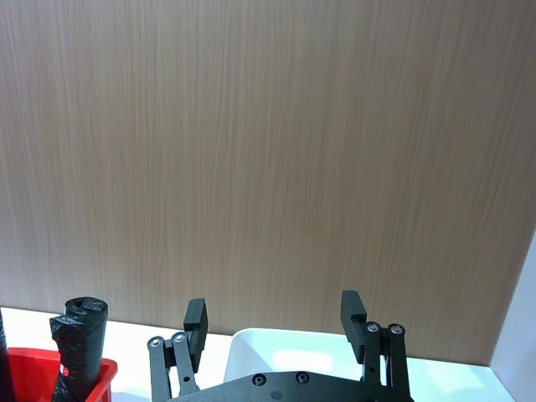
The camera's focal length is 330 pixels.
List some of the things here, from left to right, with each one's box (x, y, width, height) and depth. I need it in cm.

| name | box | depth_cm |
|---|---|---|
| red plastic basket | [8, 348, 109, 54] | 41.7 |
| black plastic bag roll | [49, 297, 59, 105] | 35.3 |
| white plastic bin | [224, 328, 290, 74] | 42.7 |

